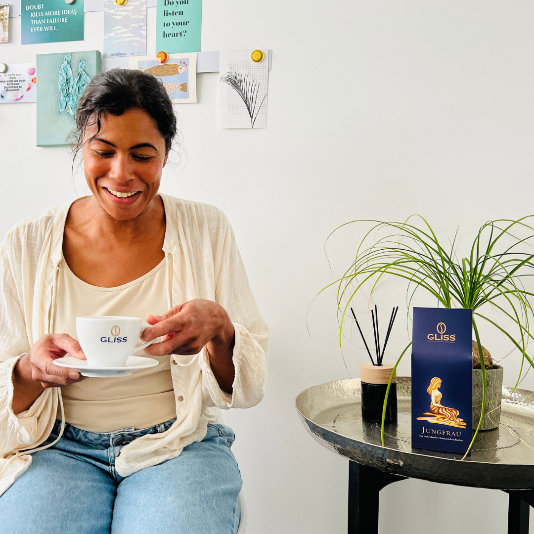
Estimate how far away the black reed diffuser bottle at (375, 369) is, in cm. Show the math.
Edge pixels: (375, 305), (373, 422)
Actual span: about 22.4 cm
Apparent span = sqrt((375 - 373)^2 + (422 - 305)^2) = 117 px
Focal length: about 480 px
Depth = focal length * actual span / apparent span = 480 * 22.4 / 117 = 91.9 cm
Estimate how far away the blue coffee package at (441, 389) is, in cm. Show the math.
Edge pixels: (442, 308), (441, 451)
Actual span: about 22.6 cm
Apparent span = sqrt((442 - 441)^2 + (451 - 308)^2) = 143 px
Depth = focal length * actual span / apparent span = 480 * 22.6 / 143 = 75.9 cm
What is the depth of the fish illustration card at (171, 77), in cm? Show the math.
Edge pixels: (129, 66), (196, 66)
Actual span: about 19.3 cm
Apparent span = 196 - 129 = 67 px
Depth = focal length * actual span / apparent span = 480 * 19.3 / 67 = 138.3 cm
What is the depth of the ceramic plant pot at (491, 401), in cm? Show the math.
Edge pixels: (489, 366), (489, 429)
Actual span: about 11.2 cm
Apparent span = 429 - 366 = 63 px
Depth = focal length * actual span / apparent span = 480 * 11.2 / 63 = 85.3 cm
